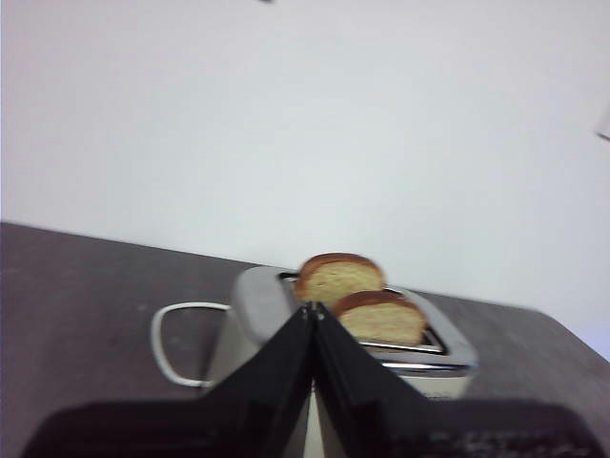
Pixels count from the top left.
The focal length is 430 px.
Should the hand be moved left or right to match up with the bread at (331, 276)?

Right

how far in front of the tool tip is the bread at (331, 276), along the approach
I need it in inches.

11.6 in

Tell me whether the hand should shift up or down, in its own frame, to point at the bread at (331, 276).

Down

